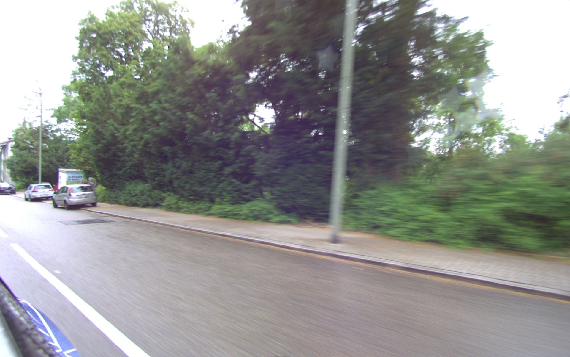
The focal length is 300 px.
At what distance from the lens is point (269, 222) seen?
10546 mm

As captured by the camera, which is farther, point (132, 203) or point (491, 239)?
point (132, 203)

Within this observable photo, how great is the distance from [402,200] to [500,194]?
2139 millimetres

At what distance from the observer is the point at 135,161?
1891cm

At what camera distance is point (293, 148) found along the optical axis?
9706mm

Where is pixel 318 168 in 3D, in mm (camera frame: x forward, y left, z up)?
(9283, -1173, 282)

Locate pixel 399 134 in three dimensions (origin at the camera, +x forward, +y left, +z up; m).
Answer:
(8.83, -3.54, 1.25)

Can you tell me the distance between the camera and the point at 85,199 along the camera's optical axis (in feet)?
60.1

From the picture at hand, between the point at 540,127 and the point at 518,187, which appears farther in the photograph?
the point at 540,127

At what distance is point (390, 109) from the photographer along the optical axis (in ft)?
27.8

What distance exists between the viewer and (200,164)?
13034 mm

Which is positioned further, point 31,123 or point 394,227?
point 31,123

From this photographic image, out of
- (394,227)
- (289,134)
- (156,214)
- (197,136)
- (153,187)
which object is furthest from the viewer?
(153,187)

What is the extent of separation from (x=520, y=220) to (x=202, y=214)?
36.5 ft

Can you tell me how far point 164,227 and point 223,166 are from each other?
10.3 ft

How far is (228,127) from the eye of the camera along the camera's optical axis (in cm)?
1172

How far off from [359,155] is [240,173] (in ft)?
17.5

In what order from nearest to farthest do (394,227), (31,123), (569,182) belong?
(569,182), (394,227), (31,123)

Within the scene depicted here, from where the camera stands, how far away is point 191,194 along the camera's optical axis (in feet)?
45.8

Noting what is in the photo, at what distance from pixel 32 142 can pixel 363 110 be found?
213 ft

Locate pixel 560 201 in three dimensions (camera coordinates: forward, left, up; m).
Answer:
(5.62, -5.32, -0.45)

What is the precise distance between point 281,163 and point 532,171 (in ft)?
21.8

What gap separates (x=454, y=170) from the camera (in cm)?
849
